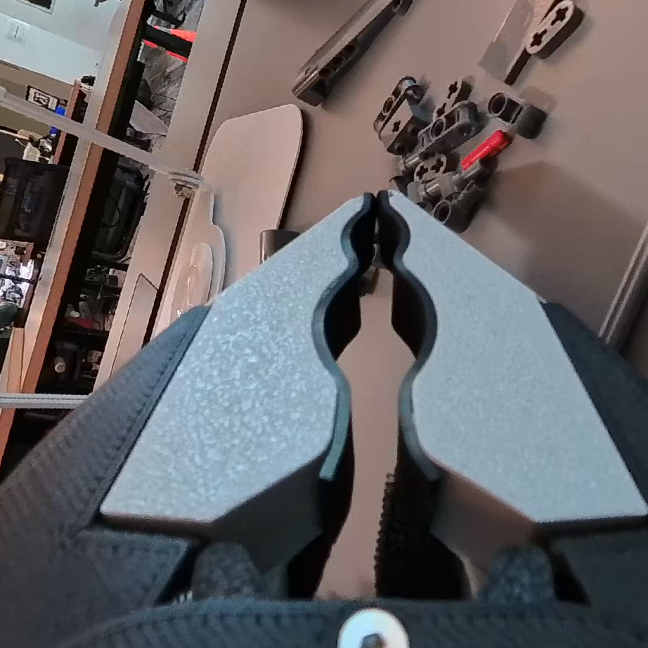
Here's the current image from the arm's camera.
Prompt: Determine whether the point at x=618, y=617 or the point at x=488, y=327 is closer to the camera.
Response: point at x=618, y=617

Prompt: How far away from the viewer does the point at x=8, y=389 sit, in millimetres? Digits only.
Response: 1680

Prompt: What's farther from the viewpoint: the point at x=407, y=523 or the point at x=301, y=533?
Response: point at x=407, y=523

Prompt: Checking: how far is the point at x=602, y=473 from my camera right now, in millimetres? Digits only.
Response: 68

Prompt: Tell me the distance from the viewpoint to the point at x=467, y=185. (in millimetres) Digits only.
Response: 148

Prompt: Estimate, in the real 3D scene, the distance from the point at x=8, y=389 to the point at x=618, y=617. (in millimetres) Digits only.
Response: 1847

